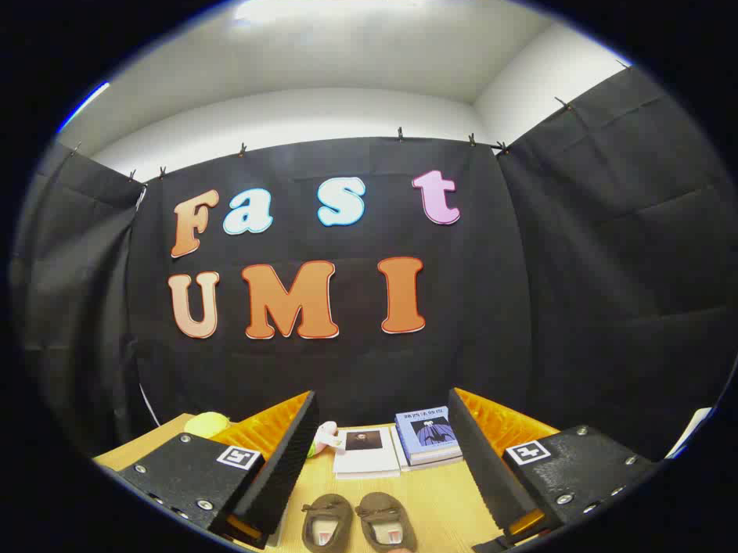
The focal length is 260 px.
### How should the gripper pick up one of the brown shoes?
Grip it gently by its sides.

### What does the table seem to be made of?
Light-coloured wood.

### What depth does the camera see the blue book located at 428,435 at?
50.1 cm

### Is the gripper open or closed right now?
It's open.

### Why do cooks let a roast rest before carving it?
So the meat keeps its juices.

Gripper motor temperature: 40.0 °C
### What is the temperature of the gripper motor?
The gripper motor is at 40.0 °C.

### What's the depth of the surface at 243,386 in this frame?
83.7 cm

